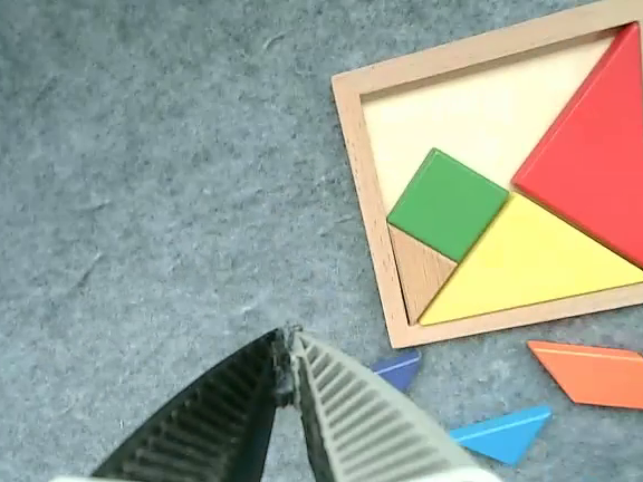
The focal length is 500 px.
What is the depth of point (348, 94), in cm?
19.5
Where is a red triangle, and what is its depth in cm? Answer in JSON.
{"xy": [586, 170], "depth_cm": 19.7}
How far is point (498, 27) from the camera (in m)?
0.192
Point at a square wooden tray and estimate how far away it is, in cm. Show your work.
Pixel: (387, 77)
Opposite edges: (495, 31), (552, 318)
Size in pixels = √((552 − 495)² + (318 − 31)²) = 293 px
Physical size ≈ 11.9 cm
Depth = focal length × physical size ÷ size in pixels = 500 × 11.9 ÷ 293 = 20.3 cm
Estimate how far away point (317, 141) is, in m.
0.210
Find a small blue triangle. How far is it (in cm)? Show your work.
Pixel: (504, 437)
Opposite edges: (499, 417), (512, 465)
Size in pixels = √((512 − 499)² + (465 − 417)²) = 50 px
Physical size ≈ 2.4 cm
Depth = focal length × physical size ÷ size in pixels = 500 × 2.4 ÷ 50 = 24.0 cm
